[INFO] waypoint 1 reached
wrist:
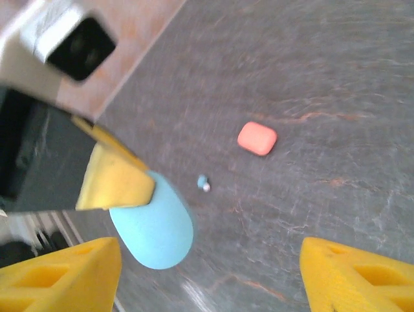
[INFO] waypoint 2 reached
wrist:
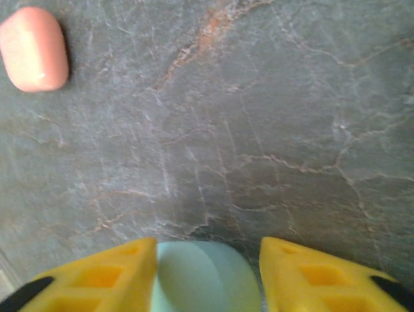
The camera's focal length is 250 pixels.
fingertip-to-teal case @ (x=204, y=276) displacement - left 0.002m; down 0.001m; back 0.011m
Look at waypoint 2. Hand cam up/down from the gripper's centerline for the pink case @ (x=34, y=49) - up
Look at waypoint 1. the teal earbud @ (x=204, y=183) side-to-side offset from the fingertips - left 0.010m
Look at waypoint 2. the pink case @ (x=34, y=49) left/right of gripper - left
